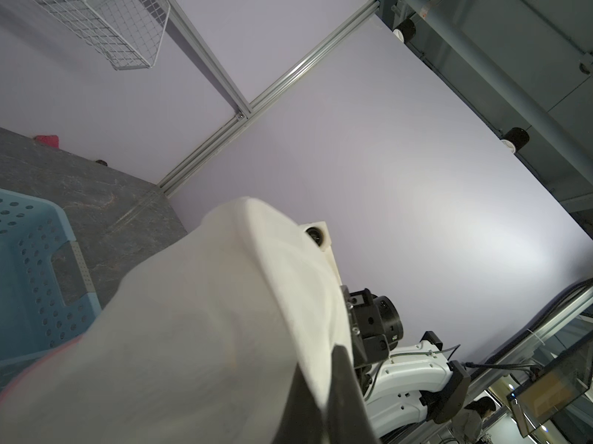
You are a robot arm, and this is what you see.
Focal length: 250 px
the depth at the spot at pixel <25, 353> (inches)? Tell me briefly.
12.7 inches from the camera.
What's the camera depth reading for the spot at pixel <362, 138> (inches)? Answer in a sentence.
I'd estimate 31.0 inches.
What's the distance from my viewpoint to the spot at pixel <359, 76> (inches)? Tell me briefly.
32.1 inches.
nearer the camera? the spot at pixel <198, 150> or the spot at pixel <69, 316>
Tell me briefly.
The spot at pixel <69, 316>, by the look of it.
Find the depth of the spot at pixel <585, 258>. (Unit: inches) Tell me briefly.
About 24.2 inches from the camera.
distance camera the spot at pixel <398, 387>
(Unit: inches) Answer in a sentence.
The camera is 14.2 inches from the spot at pixel <398, 387>.
